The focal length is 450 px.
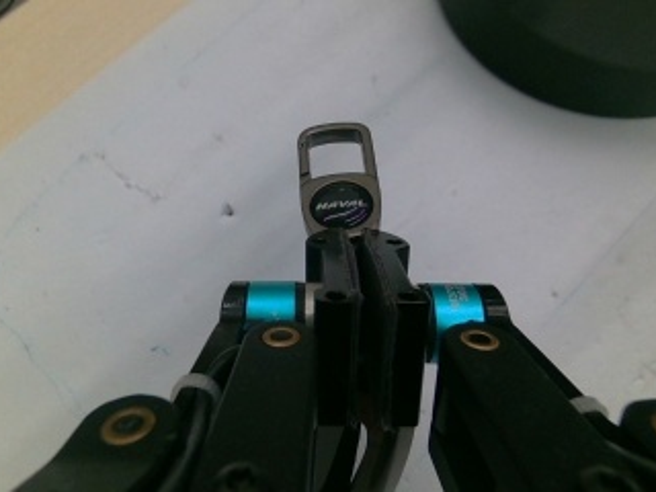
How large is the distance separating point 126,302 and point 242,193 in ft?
0.202

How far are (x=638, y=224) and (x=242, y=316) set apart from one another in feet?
0.529

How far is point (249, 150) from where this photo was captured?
0.183 m

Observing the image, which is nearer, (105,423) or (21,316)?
(105,423)

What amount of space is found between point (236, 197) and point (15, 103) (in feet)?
0.441

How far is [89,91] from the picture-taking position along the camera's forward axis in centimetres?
19.3

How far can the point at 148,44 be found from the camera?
199 mm

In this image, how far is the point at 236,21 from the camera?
0.200 m

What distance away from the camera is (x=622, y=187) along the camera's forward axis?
17.6 cm

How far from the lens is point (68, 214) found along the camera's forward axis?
0.177m

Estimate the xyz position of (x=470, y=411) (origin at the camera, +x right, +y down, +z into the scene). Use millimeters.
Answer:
(20, 23, 63)

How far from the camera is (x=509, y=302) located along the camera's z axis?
16.5cm

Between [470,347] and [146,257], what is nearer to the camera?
[470,347]

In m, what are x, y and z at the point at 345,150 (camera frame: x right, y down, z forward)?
(0.007, -0.039, 0.182)

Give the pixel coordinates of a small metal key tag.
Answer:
[339, 185]

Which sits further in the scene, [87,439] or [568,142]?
[568,142]

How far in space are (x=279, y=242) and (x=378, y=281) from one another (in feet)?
0.292

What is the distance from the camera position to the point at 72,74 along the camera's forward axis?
217 millimetres
